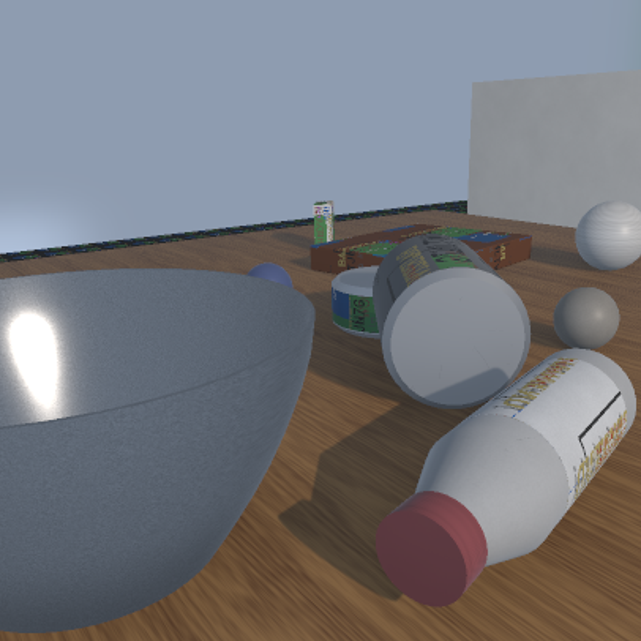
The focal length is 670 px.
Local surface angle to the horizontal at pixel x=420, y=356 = 90°
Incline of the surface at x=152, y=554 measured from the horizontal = 61°
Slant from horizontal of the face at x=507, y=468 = 38°
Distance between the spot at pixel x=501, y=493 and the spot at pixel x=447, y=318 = 14.0 centimetres
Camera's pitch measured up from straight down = 74°
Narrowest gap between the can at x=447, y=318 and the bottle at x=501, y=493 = 2.7 centimetres
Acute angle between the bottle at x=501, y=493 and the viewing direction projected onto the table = 39°
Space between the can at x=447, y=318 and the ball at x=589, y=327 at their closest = 4.2 centimetres
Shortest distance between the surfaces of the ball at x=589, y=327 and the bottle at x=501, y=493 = 12.0 centimetres
